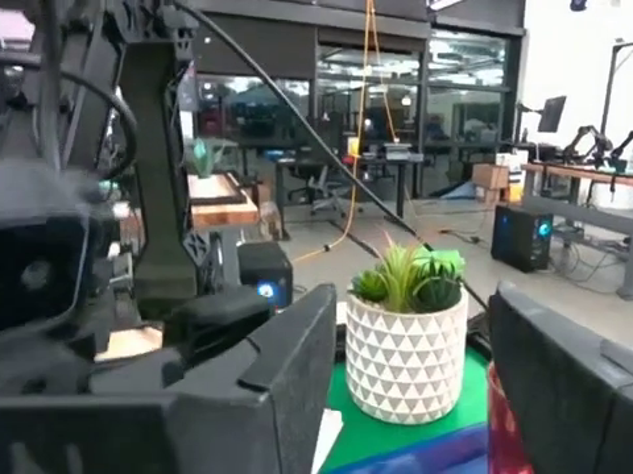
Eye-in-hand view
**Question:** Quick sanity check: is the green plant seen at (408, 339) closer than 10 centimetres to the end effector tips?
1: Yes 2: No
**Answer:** 2

